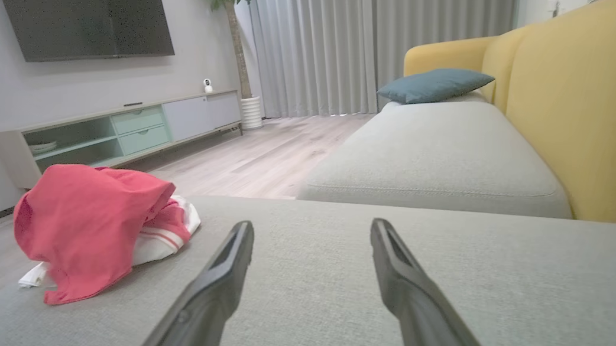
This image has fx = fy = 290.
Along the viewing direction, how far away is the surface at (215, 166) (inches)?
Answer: Around 88.2 inches
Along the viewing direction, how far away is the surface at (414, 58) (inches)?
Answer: Around 104.7 inches
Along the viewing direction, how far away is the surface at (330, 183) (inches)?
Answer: Around 26.6 inches
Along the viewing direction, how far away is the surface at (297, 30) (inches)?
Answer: Around 152.0 inches
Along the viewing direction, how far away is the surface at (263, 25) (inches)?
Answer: Around 158.1 inches
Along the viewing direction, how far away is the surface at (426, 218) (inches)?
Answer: Around 15.5 inches
